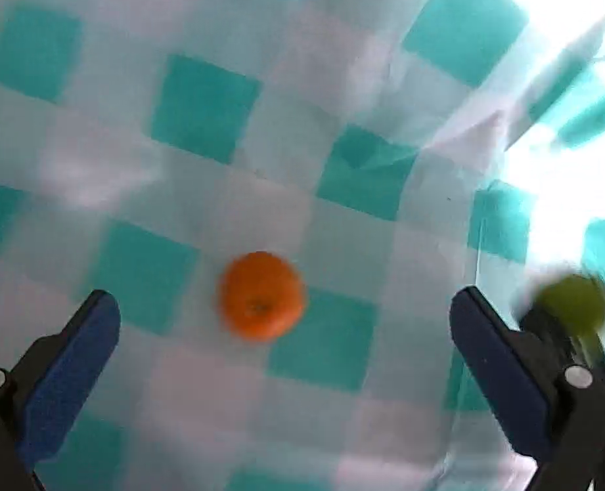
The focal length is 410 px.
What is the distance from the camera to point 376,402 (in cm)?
22.2

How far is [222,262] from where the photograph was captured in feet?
0.748

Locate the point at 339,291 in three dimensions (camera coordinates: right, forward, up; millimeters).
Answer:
(22, 238, -27)

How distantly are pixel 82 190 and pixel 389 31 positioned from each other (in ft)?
0.637

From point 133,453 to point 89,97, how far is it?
202mm

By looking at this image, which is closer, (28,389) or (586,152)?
(28,389)

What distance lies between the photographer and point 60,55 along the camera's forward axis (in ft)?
0.599

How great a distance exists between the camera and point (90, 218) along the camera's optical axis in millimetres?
215

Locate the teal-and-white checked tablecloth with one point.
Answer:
(190, 110)

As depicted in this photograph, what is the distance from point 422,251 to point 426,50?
126 millimetres

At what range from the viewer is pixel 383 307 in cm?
24.0

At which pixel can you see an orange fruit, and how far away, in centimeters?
(261,297), 20.0 centimeters

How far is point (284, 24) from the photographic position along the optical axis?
189 millimetres

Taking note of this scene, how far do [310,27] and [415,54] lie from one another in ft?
0.196

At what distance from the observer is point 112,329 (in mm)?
104

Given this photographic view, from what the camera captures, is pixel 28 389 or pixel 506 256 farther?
pixel 506 256

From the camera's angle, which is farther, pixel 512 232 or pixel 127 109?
pixel 512 232

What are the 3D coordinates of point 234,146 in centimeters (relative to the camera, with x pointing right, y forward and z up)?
(-4.2, 23.9, 6.0)

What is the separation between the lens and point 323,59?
0.204 m
